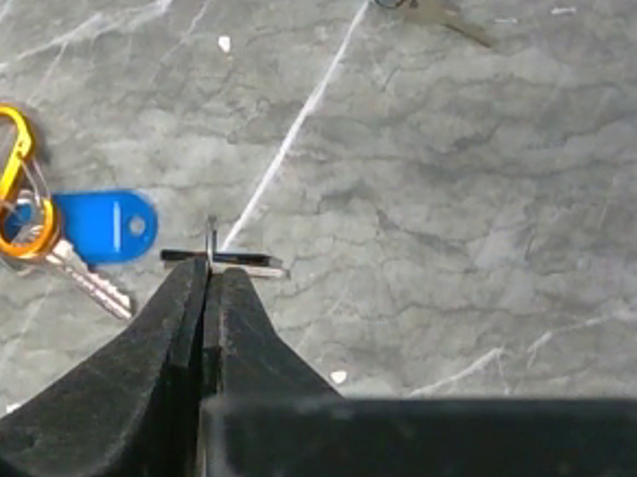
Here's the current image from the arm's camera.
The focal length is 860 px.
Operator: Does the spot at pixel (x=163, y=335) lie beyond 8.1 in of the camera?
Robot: no
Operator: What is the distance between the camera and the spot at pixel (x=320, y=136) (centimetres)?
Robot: 26.3 cm
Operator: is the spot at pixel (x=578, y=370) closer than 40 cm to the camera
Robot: yes
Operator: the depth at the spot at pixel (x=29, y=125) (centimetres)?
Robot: 26.5 cm
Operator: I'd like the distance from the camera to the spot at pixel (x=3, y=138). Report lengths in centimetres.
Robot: 26.8 cm
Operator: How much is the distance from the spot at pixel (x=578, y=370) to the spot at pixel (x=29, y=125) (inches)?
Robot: 7.1 in
